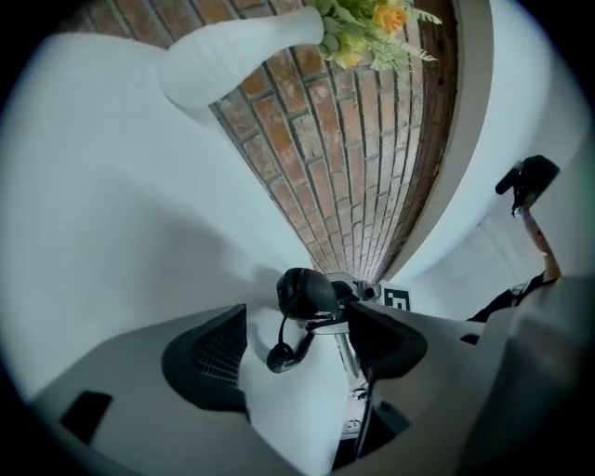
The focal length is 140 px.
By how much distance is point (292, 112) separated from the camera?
0.778ft

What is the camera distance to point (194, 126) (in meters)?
0.135

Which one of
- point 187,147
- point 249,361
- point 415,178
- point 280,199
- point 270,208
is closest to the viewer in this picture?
point 249,361

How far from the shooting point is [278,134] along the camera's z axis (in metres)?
0.268

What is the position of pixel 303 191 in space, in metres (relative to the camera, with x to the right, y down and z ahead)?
(0.013, -0.137, 0.408)

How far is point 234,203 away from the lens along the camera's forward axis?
191 millimetres

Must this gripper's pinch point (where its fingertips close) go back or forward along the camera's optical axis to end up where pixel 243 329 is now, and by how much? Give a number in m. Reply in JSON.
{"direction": "back", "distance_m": 0.032}

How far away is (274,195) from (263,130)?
0.179m

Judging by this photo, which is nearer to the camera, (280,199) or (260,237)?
(260,237)

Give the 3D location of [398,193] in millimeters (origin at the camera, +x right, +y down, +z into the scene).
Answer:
(424, -184, 514)

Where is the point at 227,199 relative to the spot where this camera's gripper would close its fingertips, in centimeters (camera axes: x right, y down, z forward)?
(-10.5, -10.4, 6.4)

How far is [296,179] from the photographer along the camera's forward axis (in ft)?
1.223

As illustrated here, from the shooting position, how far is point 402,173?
42.9 centimetres

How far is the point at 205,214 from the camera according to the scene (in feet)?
0.408

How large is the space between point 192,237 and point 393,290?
30.1cm

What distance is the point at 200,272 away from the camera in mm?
95

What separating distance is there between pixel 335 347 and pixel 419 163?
0.752m

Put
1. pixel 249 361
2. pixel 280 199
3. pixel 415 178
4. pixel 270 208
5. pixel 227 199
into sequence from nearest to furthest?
pixel 249 361 → pixel 227 199 → pixel 270 208 → pixel 280 199 → pixel 415 178

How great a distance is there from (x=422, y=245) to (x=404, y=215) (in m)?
0.288

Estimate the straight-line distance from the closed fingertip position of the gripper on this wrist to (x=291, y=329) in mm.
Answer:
128

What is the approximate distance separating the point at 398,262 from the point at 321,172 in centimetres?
119.6

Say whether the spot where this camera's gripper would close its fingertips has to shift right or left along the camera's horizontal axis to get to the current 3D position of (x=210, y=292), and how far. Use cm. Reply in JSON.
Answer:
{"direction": "left", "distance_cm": 7.8}

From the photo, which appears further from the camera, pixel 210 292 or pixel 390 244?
pixel 390 244

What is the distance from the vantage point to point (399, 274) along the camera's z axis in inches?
48.27

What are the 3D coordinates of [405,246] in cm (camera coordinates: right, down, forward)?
(80.9, 7.7, 91.6)

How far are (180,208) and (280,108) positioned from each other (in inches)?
10.93

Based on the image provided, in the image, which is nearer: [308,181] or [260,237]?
[260,237]
